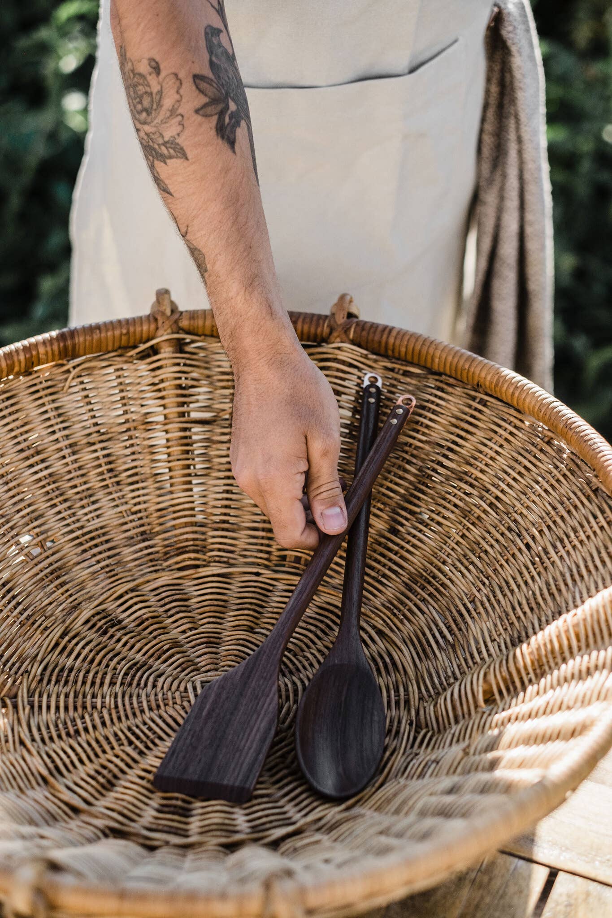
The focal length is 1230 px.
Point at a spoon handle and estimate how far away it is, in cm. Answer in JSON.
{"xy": [359, 533], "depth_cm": 96.3}
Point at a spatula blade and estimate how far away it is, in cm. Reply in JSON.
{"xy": [225, 735], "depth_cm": 85.0}
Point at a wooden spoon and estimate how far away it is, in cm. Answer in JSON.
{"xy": [347, 668], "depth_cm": 90.7}
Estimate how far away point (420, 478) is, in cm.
100.5
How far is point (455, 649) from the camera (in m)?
0.928
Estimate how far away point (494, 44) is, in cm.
109.1
